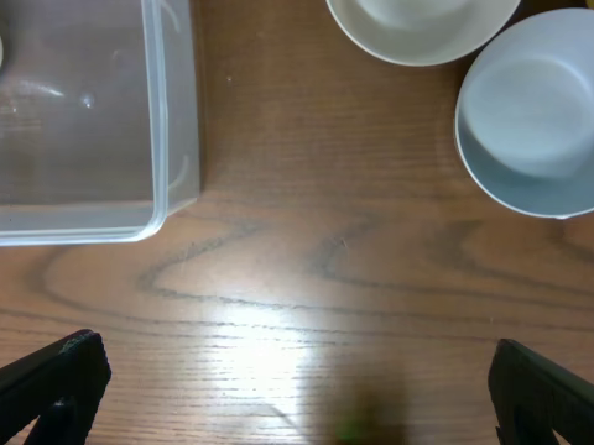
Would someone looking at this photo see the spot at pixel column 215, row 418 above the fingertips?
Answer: No.
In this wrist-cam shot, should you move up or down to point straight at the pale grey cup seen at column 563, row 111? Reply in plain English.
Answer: As shown by the wrist cam, the gripper reaches the pale grey cup seen at column 563, row 111 in aim by moving up.
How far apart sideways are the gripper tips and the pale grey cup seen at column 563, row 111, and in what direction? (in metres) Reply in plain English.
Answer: The off-center distance of the pale grey cup seen at column 563, row 111 from the gripper centerline is 0.184 m right.
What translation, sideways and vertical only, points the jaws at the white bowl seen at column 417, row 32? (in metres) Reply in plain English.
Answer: Relative to where the gripper currently aims, the white bowl seen at column 417, row 32 lies 0.085 m right and 0.075 m up.
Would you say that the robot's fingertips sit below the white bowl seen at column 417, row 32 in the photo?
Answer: Yes.
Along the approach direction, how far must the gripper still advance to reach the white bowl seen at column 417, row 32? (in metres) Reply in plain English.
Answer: Counting only the direction the gripper points, the white bowl seen at column 417, row 32 is ahead of the jaw tips by 0.232 m.
